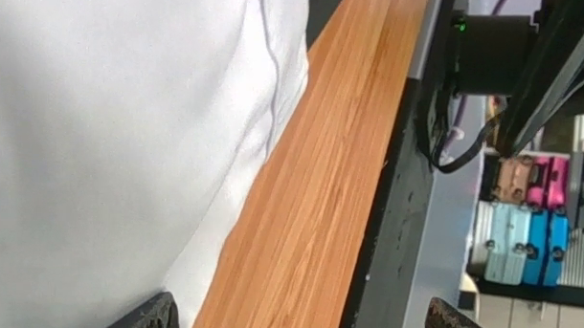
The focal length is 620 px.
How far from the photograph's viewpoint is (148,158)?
0.143 meters

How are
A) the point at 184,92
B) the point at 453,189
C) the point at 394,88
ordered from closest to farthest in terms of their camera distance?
the point at 184,92, the point at 394,88, the point at 453,189

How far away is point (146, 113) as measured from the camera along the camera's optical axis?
0.141m

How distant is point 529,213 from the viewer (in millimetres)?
4073

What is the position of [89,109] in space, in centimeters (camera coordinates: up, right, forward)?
(1.0, -3.9, 12.3)

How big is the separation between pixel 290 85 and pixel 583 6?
95 millimetres

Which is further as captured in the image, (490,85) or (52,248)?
(490,85)

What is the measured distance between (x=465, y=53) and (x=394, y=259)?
0.588 ft

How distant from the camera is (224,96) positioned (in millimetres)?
173

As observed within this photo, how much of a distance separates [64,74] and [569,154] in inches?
176.75

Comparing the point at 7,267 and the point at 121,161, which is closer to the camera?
the point at 7,267

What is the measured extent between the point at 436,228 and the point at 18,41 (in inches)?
20.08

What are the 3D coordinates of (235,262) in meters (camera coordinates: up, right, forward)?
(-0.031, -0.017, 0.192)

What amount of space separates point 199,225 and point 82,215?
0.048 m

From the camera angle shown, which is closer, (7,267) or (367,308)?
(7,267)

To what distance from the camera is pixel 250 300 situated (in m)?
0.203

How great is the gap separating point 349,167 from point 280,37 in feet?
0.399

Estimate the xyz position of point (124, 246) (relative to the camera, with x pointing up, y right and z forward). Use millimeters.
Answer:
(-18, -37, 137)

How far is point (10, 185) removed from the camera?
4.17 inches

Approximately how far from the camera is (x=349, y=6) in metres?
0.285

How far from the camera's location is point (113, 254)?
0.134 metres

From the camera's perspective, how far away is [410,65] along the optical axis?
1.409 ft

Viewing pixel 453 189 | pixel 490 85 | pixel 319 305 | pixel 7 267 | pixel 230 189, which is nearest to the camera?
pixel 7 267
